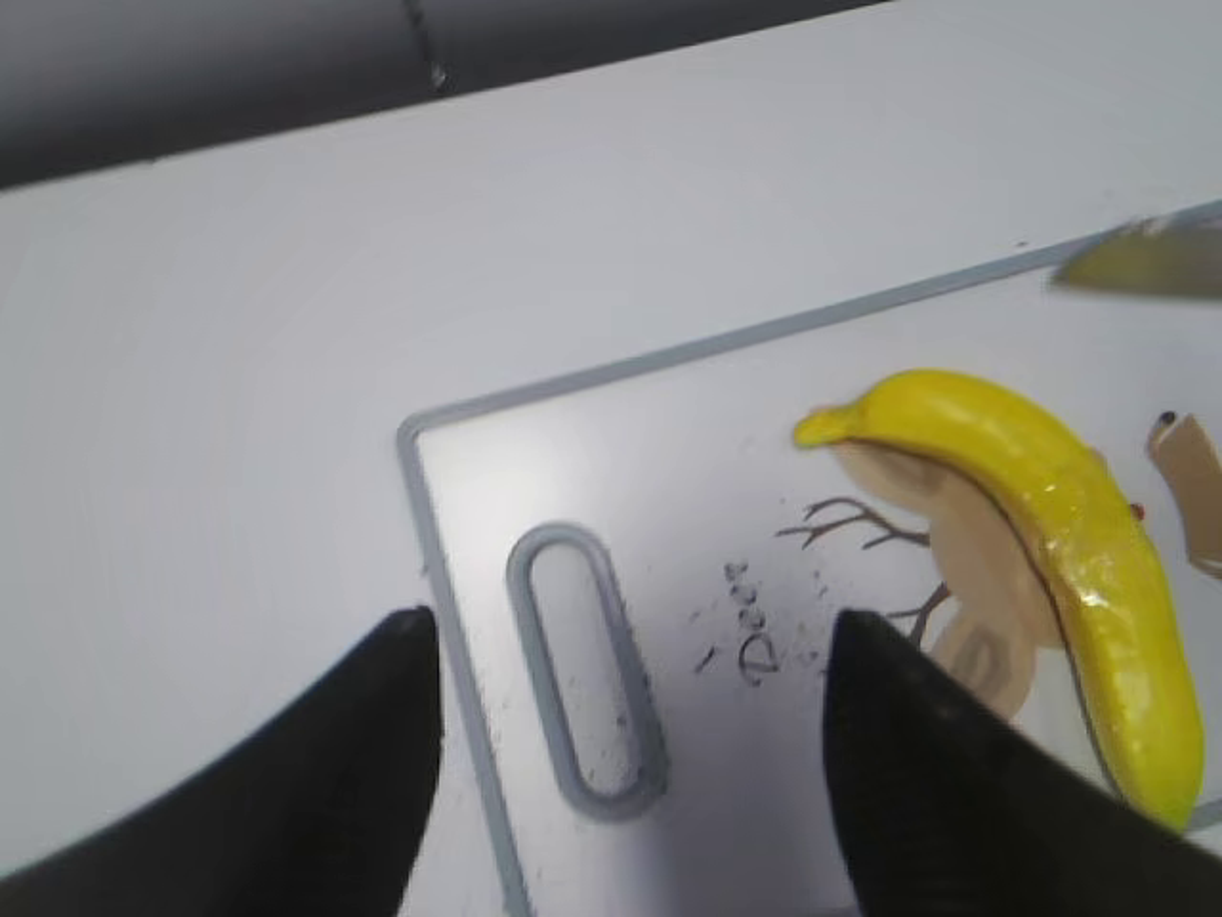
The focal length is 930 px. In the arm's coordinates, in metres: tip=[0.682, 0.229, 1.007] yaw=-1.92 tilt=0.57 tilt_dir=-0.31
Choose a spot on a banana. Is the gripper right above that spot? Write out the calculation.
Banana: at (1083, 539)
Spot straight below the gripper: (638, 651)
Error right in the picture ≈ 0.150 m
Error up in the picture ≈ 0.040 m
Picture right, in the arm's axes = (cos(yaw), sin(yaw)) = (cos(-1.92), sin(-1.92)) = (-0.342, -0.940)
Picture up, in the arm's axes = (-sin(yaw), cos(yaw)) = (0.940, -0.342)
Move = error right × picture right + error up × picture up = 0.150 × (-0.342, -0.940) + 0.040 × (0.940, -0.342) = (-0.014, -0.155) m
New position = tip + move = (0.682, 0.229) + (-0.014, -0.155) = (0.668, 0.074) m
Distance to move = √((-0.014)² + (-0.155)²) = 0.156 m
Lined up (within 0.02 m)? 0.156 ≥ 0.02, so no
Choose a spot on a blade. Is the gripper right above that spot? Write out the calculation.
Blade: at (1142, 258)
Spot straight below the gripper: (638, 651)
Error right in the picture ≈ 0.196 m
Error up in the picture ≈ 0.152 m
Picture right, in the arm's axes = (cos(yaw), sin(yaw)) = (cos(-1.92), sin(-1.92)) = (-0.342, -0.940)
Picture up, in the arm's axes = (-sin(yaw), cos(yaw)) = (0.940, -0.342)
Move = error right × picture right + error up × picture up = 0.196 × (-0.342, -0.940) + 0.152 × (0.940, -0.342) = (0.076, -0.236) m
New position = tip + move = (0.682, 0.229) + (0.076, -0.236) = (0.758, -0.007) m
Distance to move = √(0.076² + (-0.236)²) = 0.248 m
Lined up (within 0.02 m)? 0.248 ≥ 0.02, so no
